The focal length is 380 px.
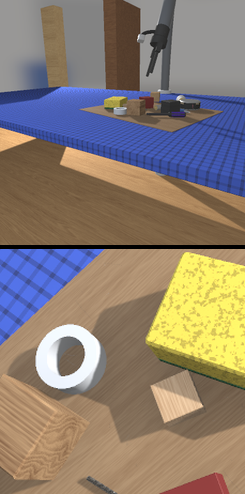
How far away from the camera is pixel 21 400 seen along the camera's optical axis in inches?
10.28

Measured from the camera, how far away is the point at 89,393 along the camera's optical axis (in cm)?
30.5

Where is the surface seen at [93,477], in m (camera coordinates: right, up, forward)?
(-0.022, -0.080, 0.283)

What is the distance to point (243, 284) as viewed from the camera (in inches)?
9.66

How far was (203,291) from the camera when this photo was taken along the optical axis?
25.4cm

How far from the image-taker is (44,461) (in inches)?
10.53

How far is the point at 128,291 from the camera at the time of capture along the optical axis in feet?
1.046

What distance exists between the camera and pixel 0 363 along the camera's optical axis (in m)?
0.342

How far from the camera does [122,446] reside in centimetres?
28.3

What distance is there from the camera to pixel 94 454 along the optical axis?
0.288 m
